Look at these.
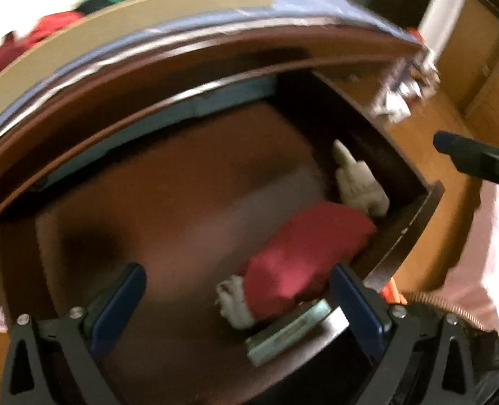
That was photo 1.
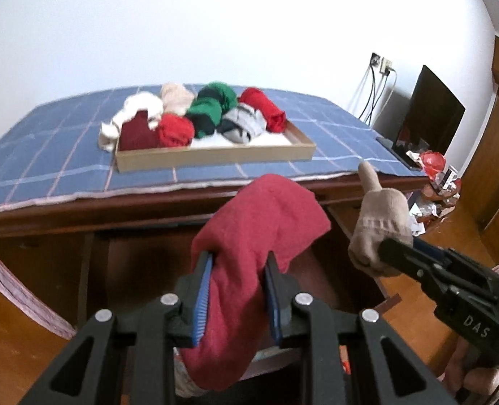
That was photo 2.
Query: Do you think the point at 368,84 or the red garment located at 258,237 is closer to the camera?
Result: the red garment located at 258,237
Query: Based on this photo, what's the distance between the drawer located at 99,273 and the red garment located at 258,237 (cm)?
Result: about 28 centimetres
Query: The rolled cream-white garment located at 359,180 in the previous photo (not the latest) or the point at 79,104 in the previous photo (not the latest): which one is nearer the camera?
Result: the point at 79,104 in the previous photo (not the latest)
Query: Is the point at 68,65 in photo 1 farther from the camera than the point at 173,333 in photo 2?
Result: yes
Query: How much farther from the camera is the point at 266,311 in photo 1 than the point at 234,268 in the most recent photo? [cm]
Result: 5 centimetres
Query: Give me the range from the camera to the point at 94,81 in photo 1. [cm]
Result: about 10 centimetres
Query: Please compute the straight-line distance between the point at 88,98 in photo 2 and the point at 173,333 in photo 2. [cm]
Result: about 71 centimetres
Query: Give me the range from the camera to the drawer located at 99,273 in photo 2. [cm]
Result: about 25 centimetres
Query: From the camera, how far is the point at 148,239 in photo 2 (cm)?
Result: about 35 centimetres
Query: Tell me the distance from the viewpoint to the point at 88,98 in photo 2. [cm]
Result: about 48 centimetres
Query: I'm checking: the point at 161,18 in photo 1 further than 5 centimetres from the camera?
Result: yes
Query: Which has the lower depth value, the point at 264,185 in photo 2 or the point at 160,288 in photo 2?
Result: the point at 264,185 in photo 2
